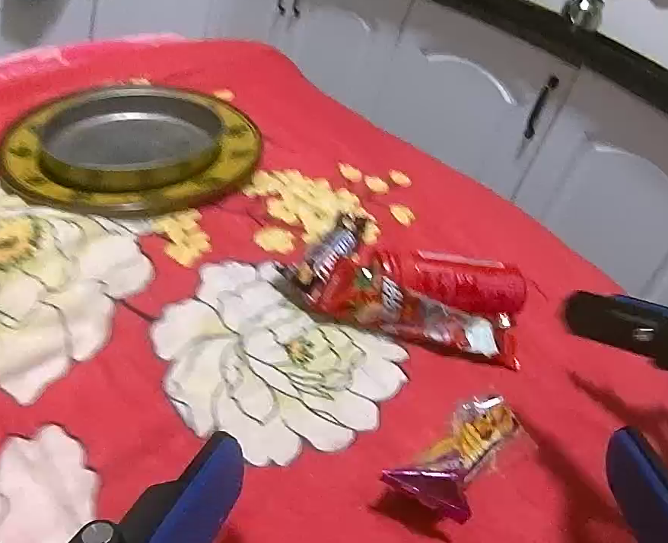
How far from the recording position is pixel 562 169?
744mm

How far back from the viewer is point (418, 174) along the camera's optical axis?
0.369 m

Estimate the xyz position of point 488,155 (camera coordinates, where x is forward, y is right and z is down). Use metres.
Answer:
(0.847, 0.288, -0.228)

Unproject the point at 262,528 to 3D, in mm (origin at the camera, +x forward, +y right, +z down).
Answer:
(140, -27, 85)

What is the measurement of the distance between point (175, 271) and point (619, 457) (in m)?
0.201

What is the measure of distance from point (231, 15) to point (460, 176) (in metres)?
1.270

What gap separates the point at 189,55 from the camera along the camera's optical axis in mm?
453

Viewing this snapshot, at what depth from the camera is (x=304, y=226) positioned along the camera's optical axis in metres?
0.283

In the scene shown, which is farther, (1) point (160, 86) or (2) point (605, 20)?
(2) point (605, 20)

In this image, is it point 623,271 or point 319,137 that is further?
point 623,271

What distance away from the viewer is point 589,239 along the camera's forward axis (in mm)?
739

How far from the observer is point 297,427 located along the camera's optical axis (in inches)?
6.88

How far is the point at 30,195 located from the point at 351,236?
193 millimetres

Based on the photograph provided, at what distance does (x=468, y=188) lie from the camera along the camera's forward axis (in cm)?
37.9

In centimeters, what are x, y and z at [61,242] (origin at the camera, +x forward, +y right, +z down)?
(20.8, -13.9, -1.7)

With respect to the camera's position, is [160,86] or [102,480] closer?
[102,480]

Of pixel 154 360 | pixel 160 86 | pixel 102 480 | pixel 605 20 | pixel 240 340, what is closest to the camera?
pixel 102 480

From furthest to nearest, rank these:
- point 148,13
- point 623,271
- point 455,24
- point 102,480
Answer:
point 148,13
point 455,24
point 623,271
point 102,480

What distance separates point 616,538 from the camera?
0.157 meters

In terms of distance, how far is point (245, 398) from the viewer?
0.179 meters

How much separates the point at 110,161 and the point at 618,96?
0.729m

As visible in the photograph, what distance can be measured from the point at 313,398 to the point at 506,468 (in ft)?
0.293

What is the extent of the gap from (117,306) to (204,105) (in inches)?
8.20
